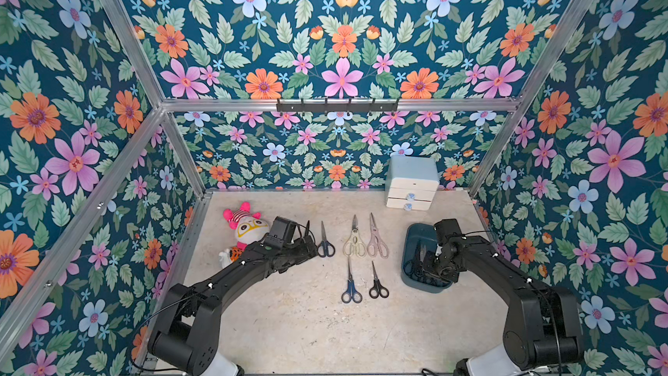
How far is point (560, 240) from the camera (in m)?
0.825
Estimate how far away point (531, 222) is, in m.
0.938
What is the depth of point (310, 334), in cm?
85.9
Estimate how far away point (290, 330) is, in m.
0.865
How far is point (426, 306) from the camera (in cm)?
91.6
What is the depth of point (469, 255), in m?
0.627
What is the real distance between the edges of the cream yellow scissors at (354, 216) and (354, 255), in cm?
16.6
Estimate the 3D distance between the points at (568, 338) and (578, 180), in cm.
51.2
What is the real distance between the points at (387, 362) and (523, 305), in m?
0.468
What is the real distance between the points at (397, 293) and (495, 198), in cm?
57.7
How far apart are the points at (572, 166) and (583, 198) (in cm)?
9.3
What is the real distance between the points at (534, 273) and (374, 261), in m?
0.512
